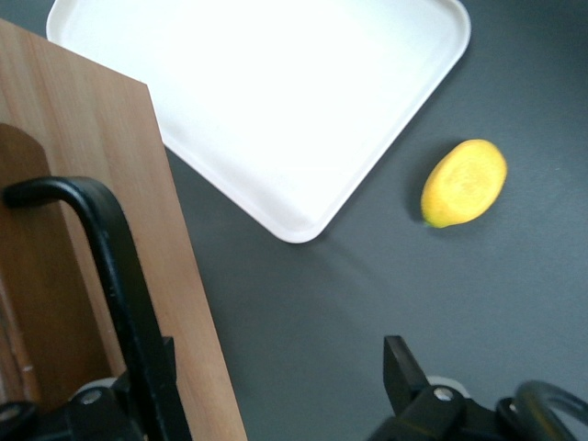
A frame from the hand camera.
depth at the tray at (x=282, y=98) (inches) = 14.1
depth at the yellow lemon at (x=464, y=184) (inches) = 11.9
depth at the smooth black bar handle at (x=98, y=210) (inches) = 4.2
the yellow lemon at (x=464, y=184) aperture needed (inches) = 2.3
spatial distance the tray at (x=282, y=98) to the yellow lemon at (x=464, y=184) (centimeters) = 19.1
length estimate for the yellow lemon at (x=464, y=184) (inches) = 3.4
